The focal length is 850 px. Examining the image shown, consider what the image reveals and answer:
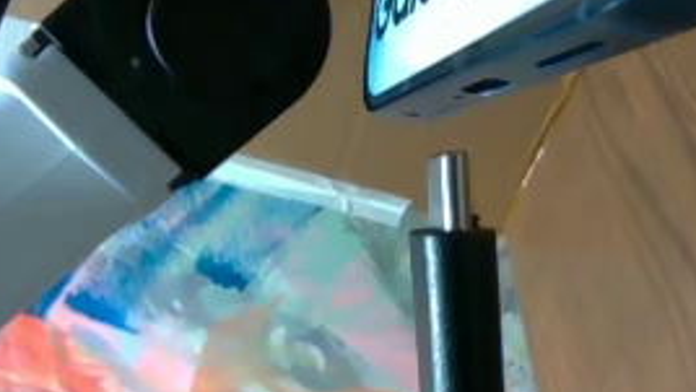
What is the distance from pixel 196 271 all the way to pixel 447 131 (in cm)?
34.0

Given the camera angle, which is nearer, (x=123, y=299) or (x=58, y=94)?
(x=58, y=94)

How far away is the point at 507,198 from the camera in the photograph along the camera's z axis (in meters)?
0.866

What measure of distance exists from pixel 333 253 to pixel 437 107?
2.826 feet

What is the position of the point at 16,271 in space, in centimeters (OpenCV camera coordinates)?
(-9.2, 2.2, 24.9)

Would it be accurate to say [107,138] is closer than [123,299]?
Yes

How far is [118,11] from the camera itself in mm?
221

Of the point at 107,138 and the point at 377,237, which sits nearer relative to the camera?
the point at 107,138

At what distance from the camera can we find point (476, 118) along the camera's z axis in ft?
2.702

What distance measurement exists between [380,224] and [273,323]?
0.194 meters

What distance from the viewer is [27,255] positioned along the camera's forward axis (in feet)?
0.807

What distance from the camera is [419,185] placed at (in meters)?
0.869

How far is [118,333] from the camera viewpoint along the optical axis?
1034mm

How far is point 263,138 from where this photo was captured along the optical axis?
0.854 metres

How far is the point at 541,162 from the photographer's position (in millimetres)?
836

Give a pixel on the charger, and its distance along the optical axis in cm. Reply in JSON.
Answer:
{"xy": [458, 382], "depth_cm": 8.9}

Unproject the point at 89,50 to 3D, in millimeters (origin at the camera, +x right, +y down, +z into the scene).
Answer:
(-64, -36, 224)

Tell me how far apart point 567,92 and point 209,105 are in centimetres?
63.2
